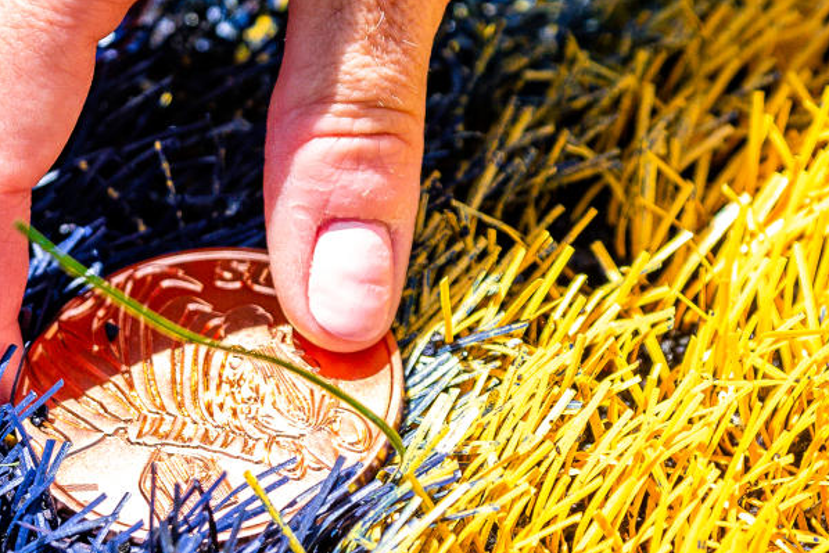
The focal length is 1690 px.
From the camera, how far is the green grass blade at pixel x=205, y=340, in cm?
22.3 cm.
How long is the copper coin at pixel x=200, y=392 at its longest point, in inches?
2.1 in.
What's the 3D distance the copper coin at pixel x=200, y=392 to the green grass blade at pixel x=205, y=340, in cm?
2.3 cm.
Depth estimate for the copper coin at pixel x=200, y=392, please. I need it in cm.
24.4 cm.
